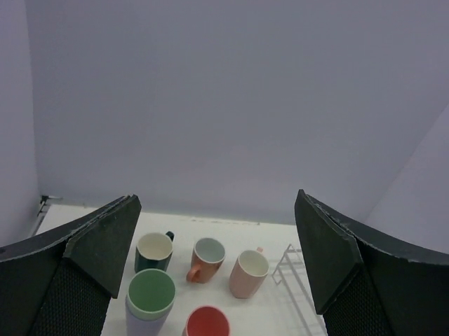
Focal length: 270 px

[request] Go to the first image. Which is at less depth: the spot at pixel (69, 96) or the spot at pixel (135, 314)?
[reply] the spot at pixel (135, 314)
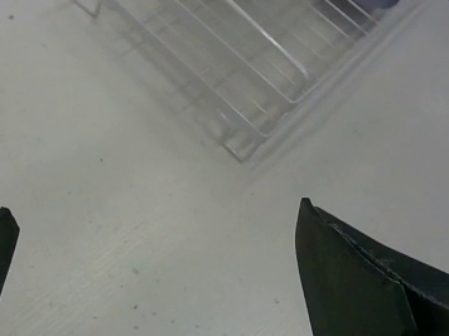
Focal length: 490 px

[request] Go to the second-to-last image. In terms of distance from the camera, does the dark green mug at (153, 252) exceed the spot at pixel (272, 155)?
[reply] no
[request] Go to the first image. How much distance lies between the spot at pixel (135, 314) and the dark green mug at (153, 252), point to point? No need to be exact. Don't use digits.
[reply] seventeen centimetres
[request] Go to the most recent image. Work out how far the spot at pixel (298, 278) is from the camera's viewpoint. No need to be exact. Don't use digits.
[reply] forty-five centimetres
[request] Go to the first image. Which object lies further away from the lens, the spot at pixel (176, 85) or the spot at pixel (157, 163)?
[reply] the spot at pixel (157, 163)
